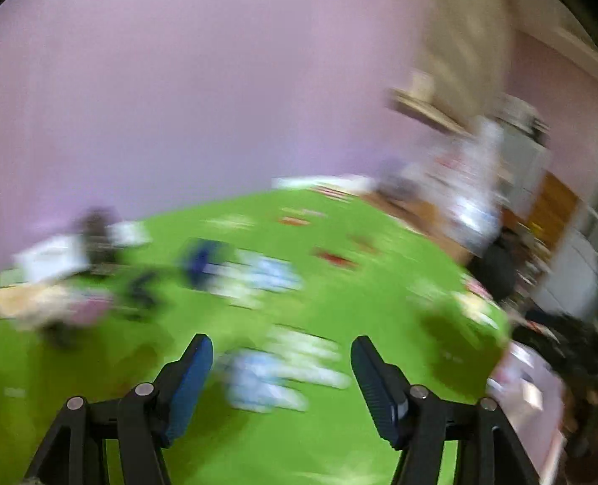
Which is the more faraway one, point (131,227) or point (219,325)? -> Comparing point (219,325) and point (131,227), the more distant object is point (131,227).
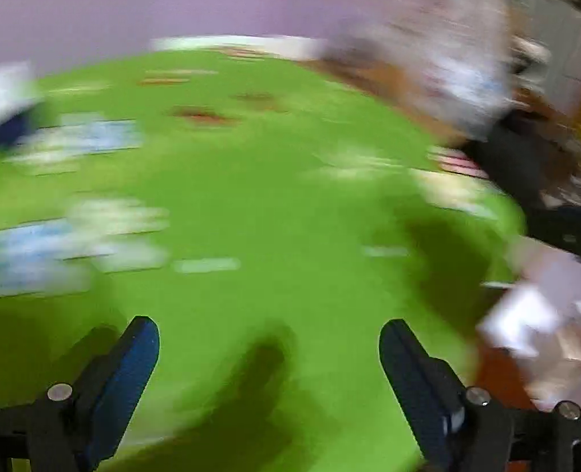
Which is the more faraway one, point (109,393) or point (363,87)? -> Comparing point (363,87) and point (109,393), the more distant object is point (363,87).
